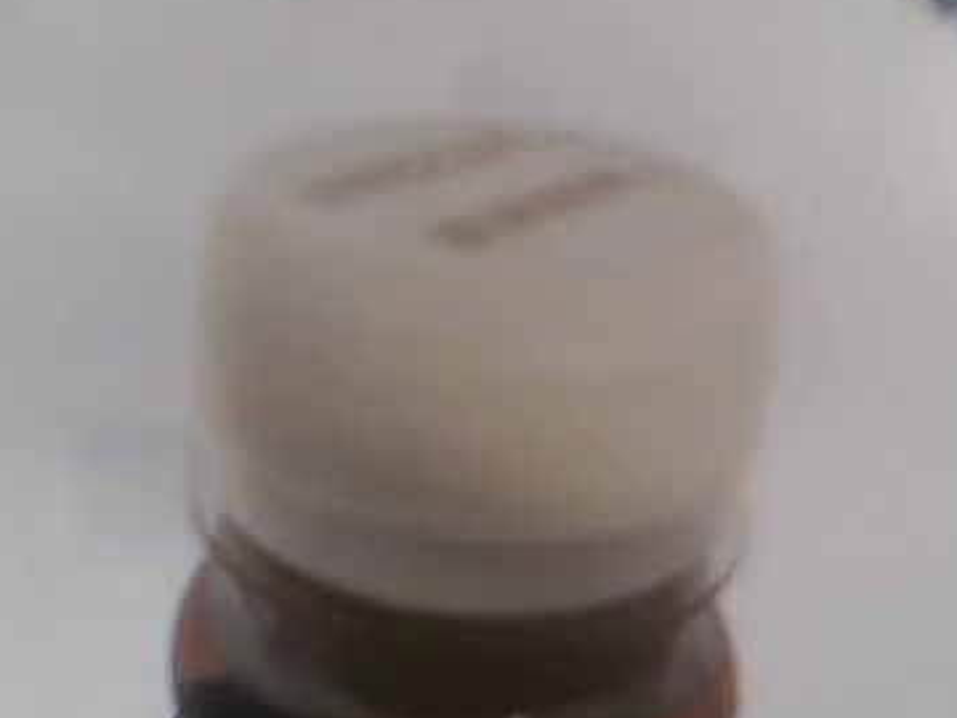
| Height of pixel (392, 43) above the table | 0.000 metres |
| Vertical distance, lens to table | 0.168 metres |
